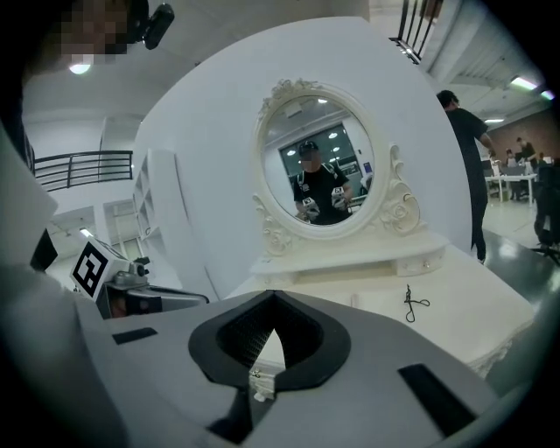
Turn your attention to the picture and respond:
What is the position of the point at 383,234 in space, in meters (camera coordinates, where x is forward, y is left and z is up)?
(0.411, -0.395, -0.032)

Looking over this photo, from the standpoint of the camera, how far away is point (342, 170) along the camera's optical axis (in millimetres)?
466

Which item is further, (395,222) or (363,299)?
(395,222)

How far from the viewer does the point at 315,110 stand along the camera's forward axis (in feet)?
1.447

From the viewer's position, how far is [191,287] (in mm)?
880

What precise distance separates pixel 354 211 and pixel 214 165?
0.819 metres

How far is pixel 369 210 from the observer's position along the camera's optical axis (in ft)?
1.352

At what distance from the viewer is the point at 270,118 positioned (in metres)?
0.506

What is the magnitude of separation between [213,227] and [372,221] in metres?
0.903

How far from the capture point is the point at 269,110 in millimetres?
481

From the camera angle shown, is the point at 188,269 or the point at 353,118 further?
the point at 188,269

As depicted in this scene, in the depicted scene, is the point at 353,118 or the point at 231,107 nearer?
the point at 353,118

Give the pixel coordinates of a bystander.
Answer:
[463, 140]

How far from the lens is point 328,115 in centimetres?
42.8

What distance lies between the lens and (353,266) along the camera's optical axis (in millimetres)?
475

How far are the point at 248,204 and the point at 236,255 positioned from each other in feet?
1.160

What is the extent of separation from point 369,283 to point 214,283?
3.646 ft

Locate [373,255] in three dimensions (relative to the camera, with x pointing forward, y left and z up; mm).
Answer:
(353, -299, -95)

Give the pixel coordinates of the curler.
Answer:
(409, 301)
